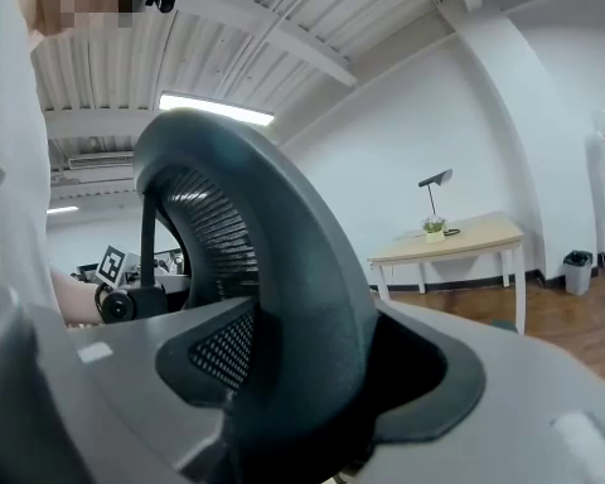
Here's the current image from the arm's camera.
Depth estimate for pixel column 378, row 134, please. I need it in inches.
71.8 inches
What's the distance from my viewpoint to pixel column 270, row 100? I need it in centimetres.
214.1 centimetres
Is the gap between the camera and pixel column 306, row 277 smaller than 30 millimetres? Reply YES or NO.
NO
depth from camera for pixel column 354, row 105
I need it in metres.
1.896 metres
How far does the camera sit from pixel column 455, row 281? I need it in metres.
1.631 metres
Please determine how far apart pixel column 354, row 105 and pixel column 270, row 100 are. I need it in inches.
45.5 inches
